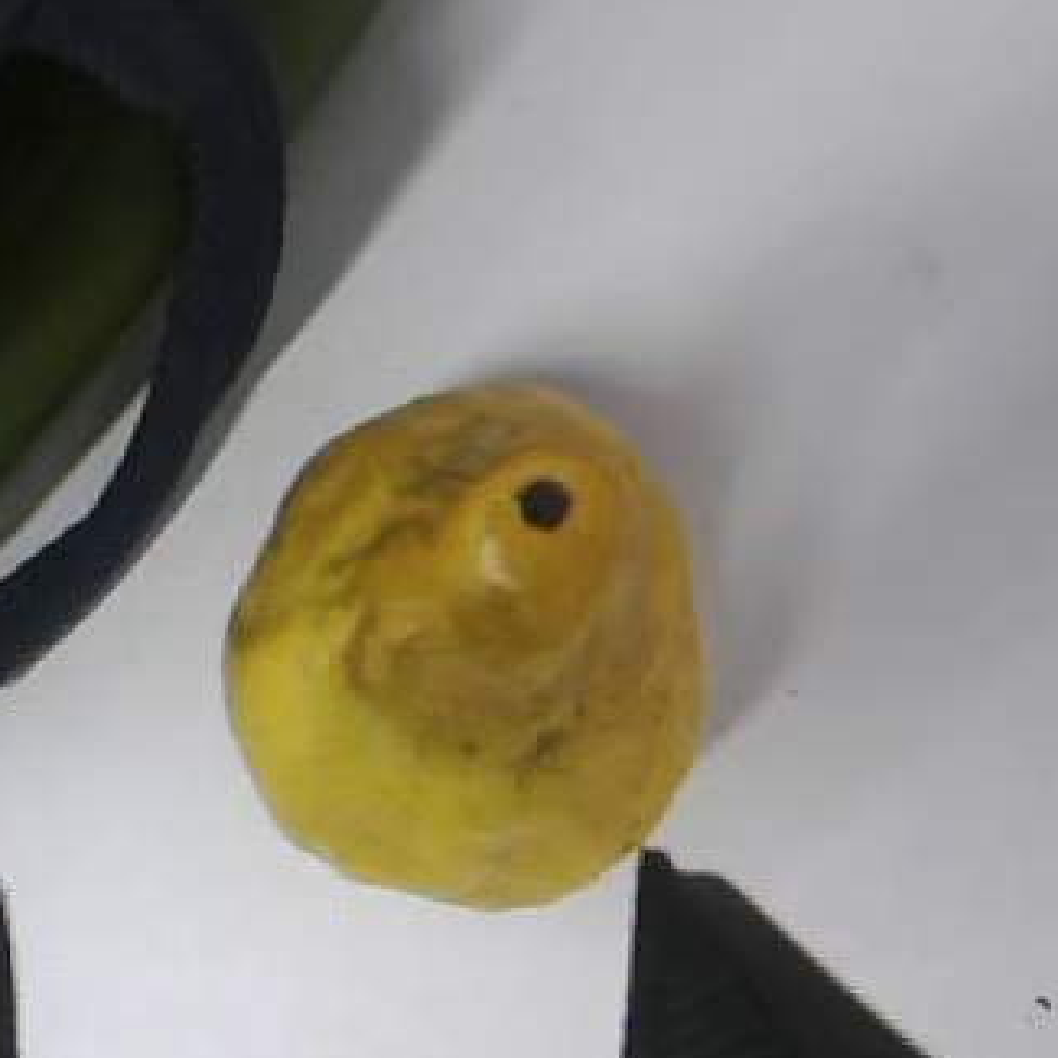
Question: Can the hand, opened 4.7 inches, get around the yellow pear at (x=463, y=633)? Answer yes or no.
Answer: Yes.

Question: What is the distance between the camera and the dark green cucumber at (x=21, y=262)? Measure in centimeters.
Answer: 24.0 centimeters.

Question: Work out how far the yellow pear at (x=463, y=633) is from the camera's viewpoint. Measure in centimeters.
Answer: 19.9 centimeters.

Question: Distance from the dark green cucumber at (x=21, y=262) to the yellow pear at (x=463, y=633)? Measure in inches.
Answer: 3.7 inches.

